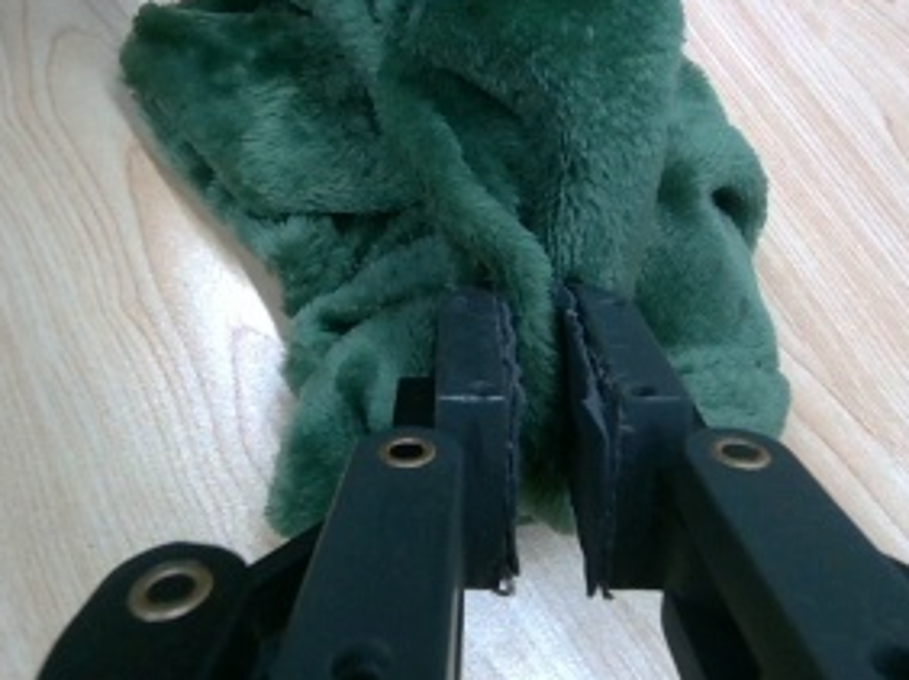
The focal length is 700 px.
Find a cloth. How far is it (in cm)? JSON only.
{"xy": [465, 153], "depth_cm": 10.9}
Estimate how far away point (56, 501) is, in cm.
13.9
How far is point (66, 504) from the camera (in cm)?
13.9
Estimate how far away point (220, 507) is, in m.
0.14
